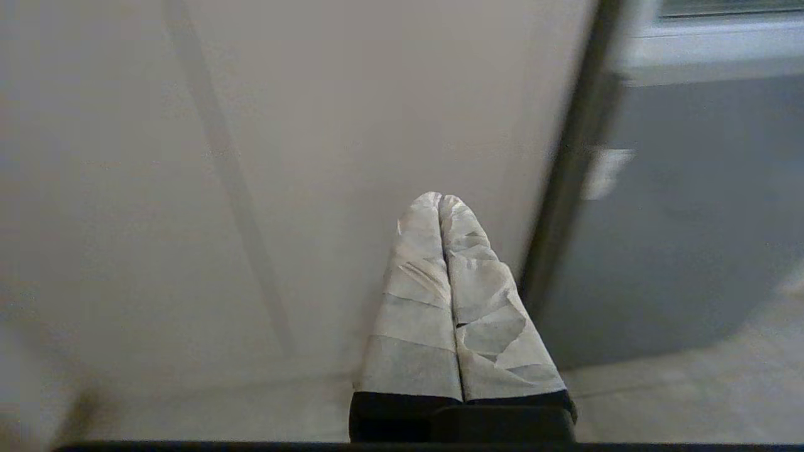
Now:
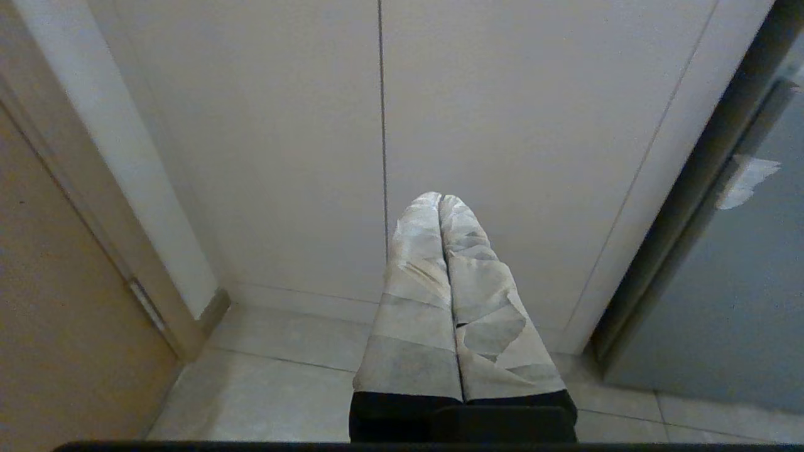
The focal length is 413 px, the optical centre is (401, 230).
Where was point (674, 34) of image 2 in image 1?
[519, 40]
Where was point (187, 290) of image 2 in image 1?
[27, 410]
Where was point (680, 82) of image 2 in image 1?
[534, 86]
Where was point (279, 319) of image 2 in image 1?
[166, 406]
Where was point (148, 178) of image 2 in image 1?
out of view
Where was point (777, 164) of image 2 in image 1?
[632, 151]
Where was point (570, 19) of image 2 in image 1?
[416, 34]
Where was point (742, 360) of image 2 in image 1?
[633, 325]
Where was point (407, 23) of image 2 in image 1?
[236, 56]
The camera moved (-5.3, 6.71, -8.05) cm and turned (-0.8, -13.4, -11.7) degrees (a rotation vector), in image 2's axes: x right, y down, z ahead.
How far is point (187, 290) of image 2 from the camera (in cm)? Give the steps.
Same point in image 1: (27, 410)
Lens distortion: small
Without the rotation = (27, 410) rotated by (0.8, 13.4, 11.7) degrees = (153, 317)
Disparity in x = 153 − 187 = -34 px
Pixels from centre = 153 − 401 = -248 px
Depth = (focal length × move right − pixels from centre × move ahead) ÷ disparity = (413 × (-5.3) − (-248) × (-8.05)) ÷ (-34) = (-2188.9 − 1996.4) ÷ (-34) = -4185.3 ÷ (-34) = 123.1 cm
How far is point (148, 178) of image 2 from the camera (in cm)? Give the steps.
Same point in image 1: out of view, so can't triangulate
Estimated depth ≈ 103.3 cm
